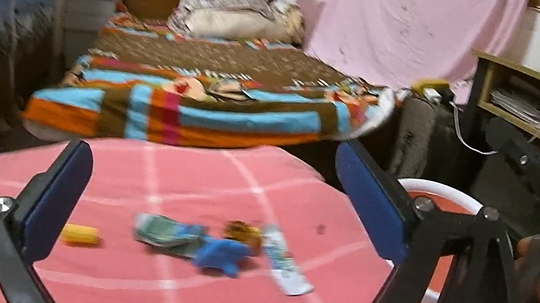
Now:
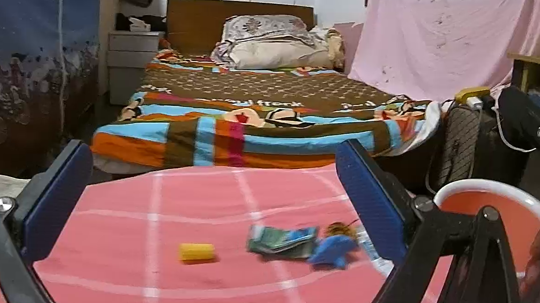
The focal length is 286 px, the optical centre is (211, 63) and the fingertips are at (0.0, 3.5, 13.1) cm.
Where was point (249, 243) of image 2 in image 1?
[134, 232]
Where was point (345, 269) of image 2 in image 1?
[237, 277]
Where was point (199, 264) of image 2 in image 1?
[81, 247]
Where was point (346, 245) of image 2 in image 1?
[235, 252]
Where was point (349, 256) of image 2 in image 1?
[247, 262]
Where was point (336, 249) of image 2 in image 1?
[221, 255]
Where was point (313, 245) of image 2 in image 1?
[199, 246]
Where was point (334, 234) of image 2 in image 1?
[226, 236]
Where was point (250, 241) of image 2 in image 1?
[134, 230]
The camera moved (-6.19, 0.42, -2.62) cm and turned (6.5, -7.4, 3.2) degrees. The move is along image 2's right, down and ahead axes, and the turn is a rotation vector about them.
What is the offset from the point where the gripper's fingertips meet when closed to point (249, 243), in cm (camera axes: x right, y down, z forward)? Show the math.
In image 1: (134, 232)
Lens distortion: too large to triangulate
Depth ~ 20.8 cm
Right of the camera ~ 3.3 cm
Down from the camera ~ 15.4 cm
From the fingertips = (right, down, depth) - fingertips = (3.3, 15.4, 20.8) - (0.0, 3.5, 13.1) = (3.3, 11.9, 7.7) cm
Would closing now pinch that exact spot? no
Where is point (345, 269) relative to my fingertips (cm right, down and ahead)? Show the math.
In image 1: (237, 277)
Lens distortion: too large to triangulate
Depth ~ 17.1 cm
Right of the camera ~ 11.2 cm
Down from the camera ~ 17.2 cm
From the fingertips = (right, down, depth) - fingertips = (11.2, 17.2, 17.1) - (0.0, 3.5, 13.1) = (11.2, 13.7, 4.0) cm
Would closing now pinch that exact spot? no
